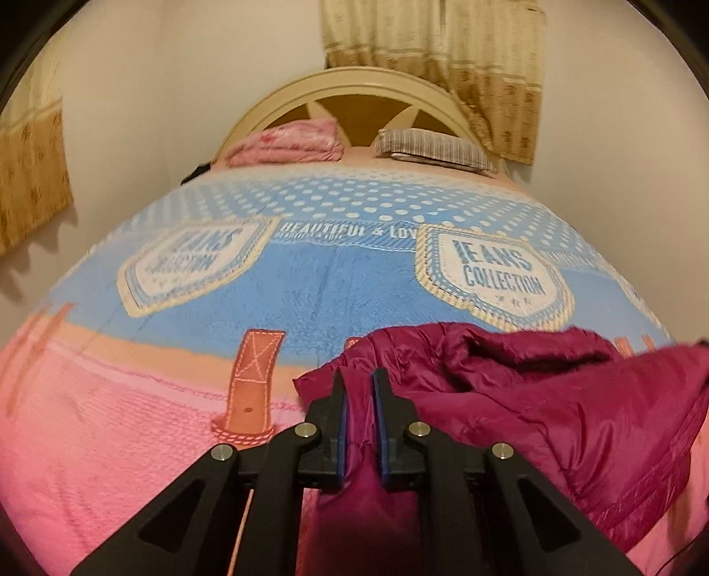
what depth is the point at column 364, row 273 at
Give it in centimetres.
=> about 40.5 centimetres
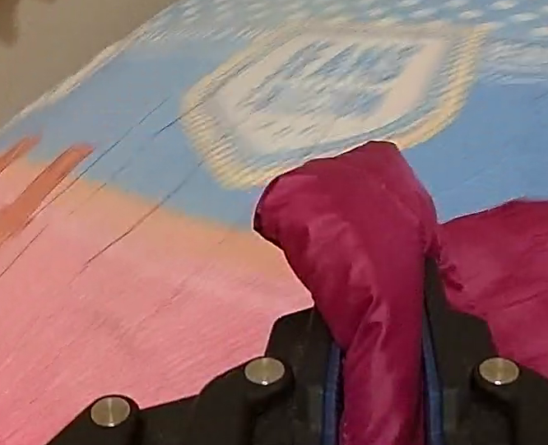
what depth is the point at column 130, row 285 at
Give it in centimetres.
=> about 38.8 centimetres
